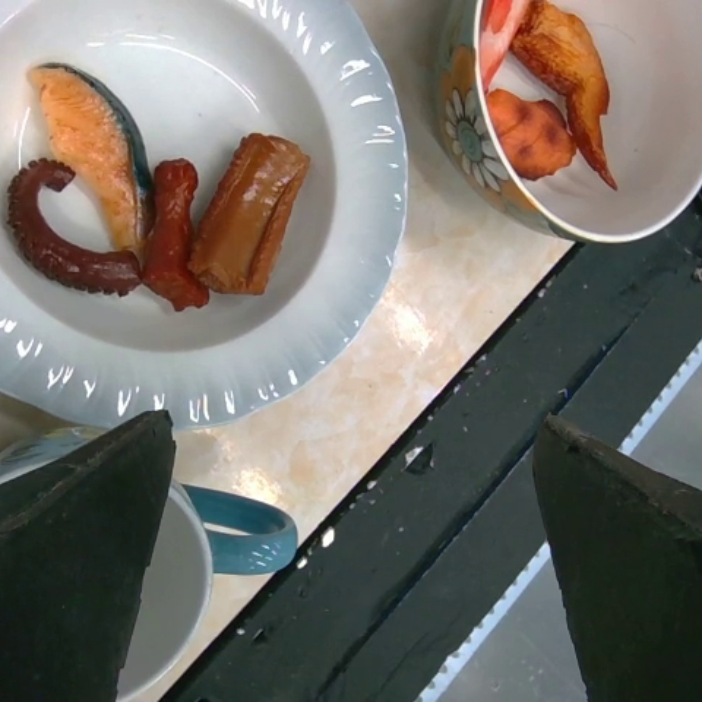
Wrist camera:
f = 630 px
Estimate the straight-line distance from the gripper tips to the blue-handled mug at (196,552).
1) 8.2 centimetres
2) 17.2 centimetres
1

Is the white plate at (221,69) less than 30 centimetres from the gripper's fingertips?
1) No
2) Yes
2

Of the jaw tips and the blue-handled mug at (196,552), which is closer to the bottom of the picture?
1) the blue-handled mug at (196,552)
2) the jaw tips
1

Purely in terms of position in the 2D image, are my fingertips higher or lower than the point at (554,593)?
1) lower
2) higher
2

